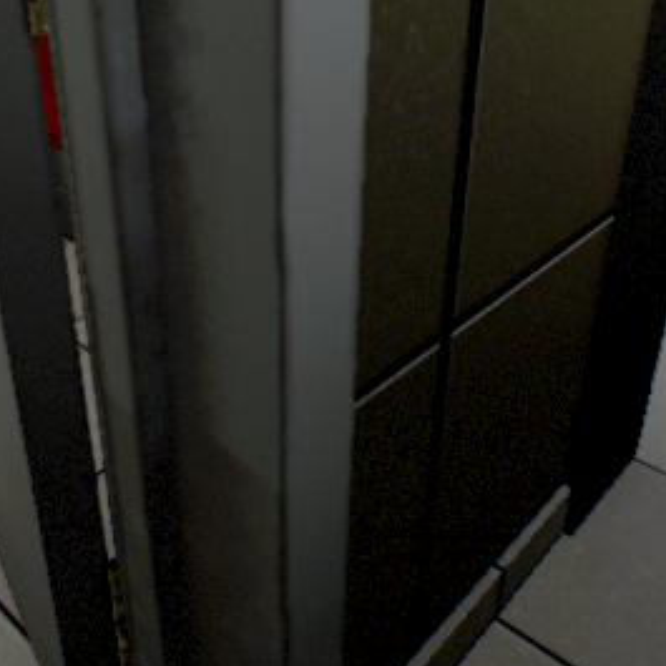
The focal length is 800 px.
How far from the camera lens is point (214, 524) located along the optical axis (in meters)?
0.71

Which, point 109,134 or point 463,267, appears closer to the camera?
point 109,134

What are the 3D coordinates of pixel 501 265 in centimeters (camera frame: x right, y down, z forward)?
(19, -8, 91)

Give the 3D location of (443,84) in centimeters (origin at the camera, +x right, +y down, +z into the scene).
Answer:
(10, -22, 69)

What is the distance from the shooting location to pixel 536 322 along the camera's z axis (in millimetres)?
1062

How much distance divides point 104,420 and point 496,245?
1.48ft

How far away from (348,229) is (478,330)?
41cm

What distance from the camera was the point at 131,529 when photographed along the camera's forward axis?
2.49 feet

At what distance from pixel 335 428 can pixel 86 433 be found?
0.94ft

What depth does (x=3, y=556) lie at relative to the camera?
127cm

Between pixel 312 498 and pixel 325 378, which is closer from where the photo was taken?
pixel 325 378

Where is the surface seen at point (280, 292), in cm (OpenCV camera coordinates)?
(-4, -3, 53)

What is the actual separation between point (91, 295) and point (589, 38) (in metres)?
0.62

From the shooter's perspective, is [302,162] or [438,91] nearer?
[302,162]

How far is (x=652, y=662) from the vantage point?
126cm

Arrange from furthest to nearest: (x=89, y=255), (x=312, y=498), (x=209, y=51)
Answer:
(x=312, y=498)
(x=89, y=255)
(x=209, y=51)

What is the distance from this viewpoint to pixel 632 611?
1334 mm

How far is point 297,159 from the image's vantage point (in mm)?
488

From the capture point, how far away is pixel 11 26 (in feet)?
1.89

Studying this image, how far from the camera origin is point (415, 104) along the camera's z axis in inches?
26.2

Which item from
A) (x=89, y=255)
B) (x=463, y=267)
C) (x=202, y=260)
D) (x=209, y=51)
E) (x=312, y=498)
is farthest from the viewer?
(x=463, y=267)

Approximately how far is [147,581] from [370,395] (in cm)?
27

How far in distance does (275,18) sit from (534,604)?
114 centimetres
